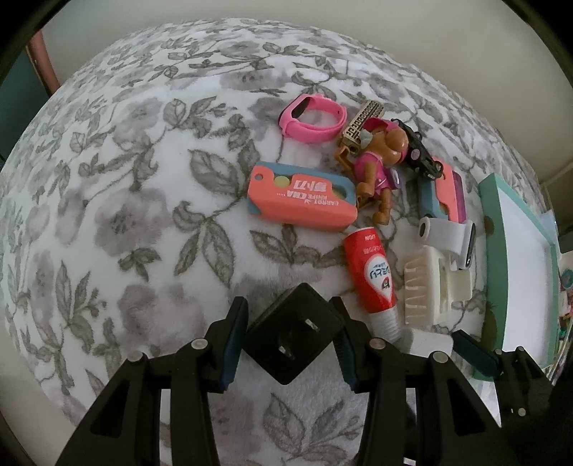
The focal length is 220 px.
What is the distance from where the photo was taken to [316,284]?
13.9 cm

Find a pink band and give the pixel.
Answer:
(312, 117)

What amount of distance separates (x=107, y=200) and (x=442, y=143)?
359 millimetres

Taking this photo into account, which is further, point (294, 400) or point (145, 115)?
point (145, 115)

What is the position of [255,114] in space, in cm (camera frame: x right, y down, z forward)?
(-2.8, -12.0, 17.5)

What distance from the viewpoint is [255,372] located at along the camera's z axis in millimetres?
119

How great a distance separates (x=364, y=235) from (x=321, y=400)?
0.111 meters

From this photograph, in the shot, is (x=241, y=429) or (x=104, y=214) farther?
(x=104, y=214)

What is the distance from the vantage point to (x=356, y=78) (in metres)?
0.214

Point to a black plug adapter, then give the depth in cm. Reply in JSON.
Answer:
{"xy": [293, 332], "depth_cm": 9.1}

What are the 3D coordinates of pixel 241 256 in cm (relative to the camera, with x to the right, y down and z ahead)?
(-2.8, 0.7, 13.8)

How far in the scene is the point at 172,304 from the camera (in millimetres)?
124

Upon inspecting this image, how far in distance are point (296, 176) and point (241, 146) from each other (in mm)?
61

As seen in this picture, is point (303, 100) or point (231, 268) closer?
point (231, 268)

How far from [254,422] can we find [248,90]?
28.6 cm

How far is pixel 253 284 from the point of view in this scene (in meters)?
0.134

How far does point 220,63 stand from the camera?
20.1 cm

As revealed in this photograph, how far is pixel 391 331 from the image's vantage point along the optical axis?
0.122 meters

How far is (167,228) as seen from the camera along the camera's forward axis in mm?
138
